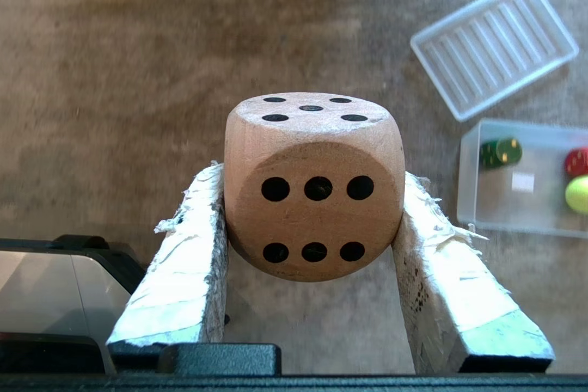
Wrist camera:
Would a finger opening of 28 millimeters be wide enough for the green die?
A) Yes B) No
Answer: B
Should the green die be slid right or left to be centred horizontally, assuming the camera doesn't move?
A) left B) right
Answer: A
